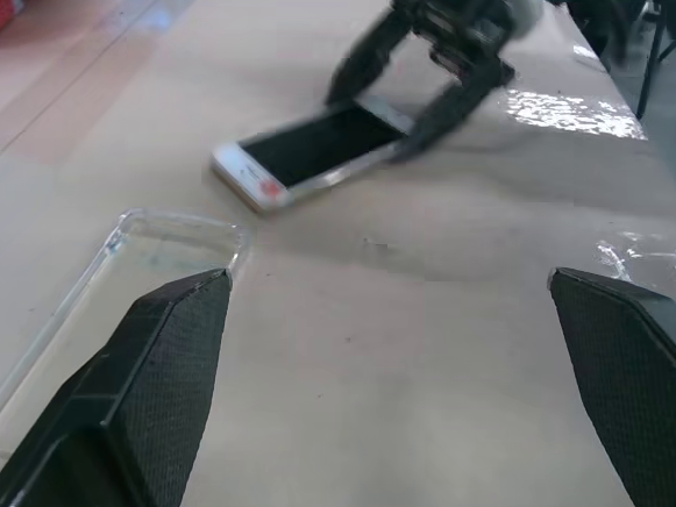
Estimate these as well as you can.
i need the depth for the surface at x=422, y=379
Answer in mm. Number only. 166
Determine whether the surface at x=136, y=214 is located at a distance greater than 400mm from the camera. no
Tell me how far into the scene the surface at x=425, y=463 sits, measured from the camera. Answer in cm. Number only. 14.3
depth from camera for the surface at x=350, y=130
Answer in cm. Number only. 27.0
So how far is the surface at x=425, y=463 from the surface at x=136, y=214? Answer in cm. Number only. 16.4
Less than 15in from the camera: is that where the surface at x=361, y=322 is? yes
